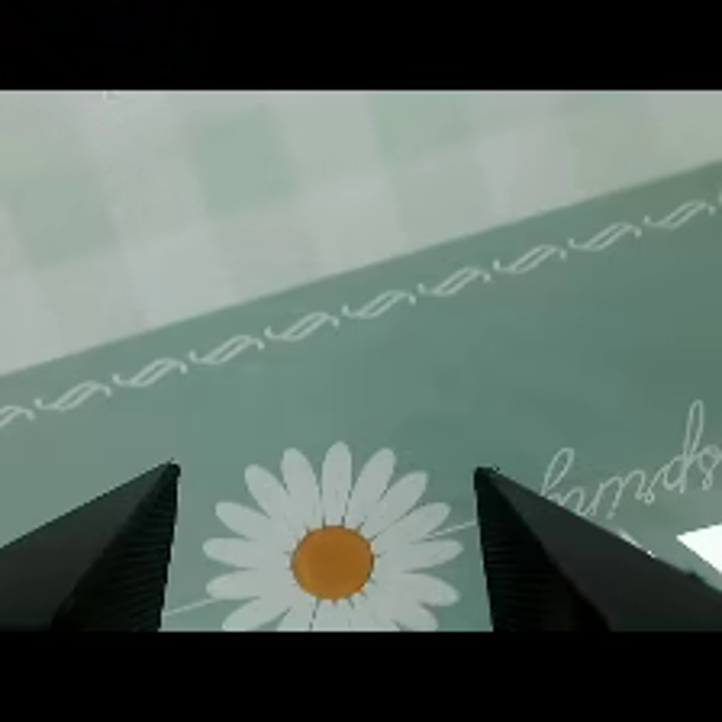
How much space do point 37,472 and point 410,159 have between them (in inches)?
8.33

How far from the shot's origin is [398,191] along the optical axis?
33.1 cm

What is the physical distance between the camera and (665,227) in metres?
0.34

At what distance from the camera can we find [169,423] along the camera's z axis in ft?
1.11

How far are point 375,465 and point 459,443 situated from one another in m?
0.04

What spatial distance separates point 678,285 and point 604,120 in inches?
3.16

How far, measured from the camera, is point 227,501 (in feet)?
1.14

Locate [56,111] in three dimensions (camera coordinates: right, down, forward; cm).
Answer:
(-11.4, -10.7, 31.4)

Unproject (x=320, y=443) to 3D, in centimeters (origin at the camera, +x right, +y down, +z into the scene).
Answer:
(-0.7, 3.1, 34.7)

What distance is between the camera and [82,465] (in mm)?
340

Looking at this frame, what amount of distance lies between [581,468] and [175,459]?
18.5 centimetres

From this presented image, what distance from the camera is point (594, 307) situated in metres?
0.35

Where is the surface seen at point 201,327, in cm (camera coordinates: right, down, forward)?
(-5.8, -2.0, 33.3)

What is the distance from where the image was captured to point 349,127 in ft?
1.07

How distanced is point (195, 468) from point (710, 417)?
0.780 ft

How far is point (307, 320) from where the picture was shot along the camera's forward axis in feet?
1.10

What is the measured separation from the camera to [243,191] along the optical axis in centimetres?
32.6

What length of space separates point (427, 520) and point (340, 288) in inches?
4.50
